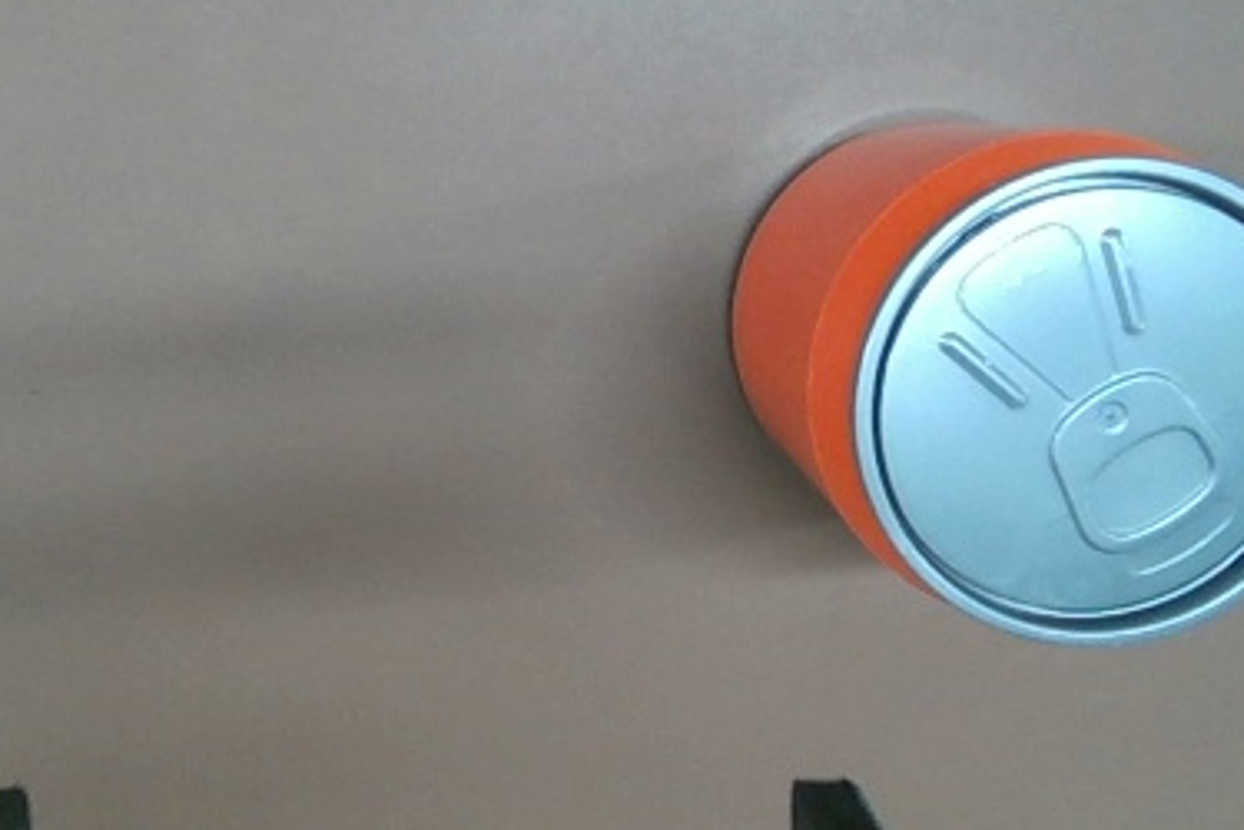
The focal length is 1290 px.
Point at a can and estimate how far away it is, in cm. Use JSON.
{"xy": [1046, 353], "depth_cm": 42.1}
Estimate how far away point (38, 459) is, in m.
0.65
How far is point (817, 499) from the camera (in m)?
0.64
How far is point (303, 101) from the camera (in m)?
0.61
